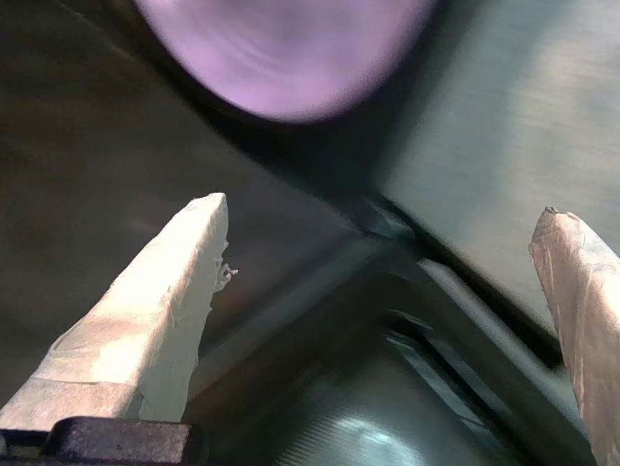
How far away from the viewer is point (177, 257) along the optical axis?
94mm

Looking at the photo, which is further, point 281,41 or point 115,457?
point 281,41

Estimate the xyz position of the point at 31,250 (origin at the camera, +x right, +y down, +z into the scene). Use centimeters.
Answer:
(-14.9, 1.0, 25.0)

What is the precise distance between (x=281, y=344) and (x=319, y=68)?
0.144 metres

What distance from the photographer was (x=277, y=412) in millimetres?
239

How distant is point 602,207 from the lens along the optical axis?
0.713 ft

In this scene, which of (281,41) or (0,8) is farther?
(0,8)

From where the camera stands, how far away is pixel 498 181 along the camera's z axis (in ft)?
0.836

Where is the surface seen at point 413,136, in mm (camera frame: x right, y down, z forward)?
(67, -62, 287)

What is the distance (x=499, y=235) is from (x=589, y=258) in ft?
0.601

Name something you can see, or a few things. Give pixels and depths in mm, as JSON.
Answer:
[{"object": "plate", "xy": [279, 50], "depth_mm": 230}]

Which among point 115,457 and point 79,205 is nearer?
point 115,457

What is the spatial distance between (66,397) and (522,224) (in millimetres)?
248

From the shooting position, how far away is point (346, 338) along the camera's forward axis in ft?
0.845

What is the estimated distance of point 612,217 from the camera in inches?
8.46

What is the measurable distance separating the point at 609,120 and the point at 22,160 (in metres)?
0.315

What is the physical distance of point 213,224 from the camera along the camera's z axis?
0.109 meters

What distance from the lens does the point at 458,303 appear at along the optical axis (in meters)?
0.275
